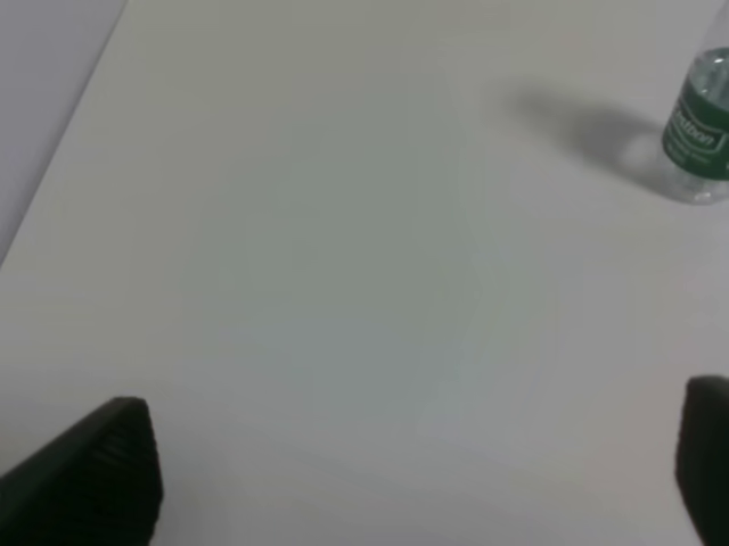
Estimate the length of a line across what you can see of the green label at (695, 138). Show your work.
True size ≈ 5.0 cm
Opposite edges: (695, 89), (695, 174)
Apparent size = 174 - 89 = 85 px
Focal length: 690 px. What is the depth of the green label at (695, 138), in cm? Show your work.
Depth = focal length × true size / apparent size = 690 × 5.0 / 85 = 40.6 cm
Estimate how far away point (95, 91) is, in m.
0.52
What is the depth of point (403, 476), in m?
0.32
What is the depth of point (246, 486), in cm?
32.3
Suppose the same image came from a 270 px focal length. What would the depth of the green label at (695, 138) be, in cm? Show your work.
Depth = focal length × true size / apparent size = 270 × 5.0 / 85 = 15.9 cm
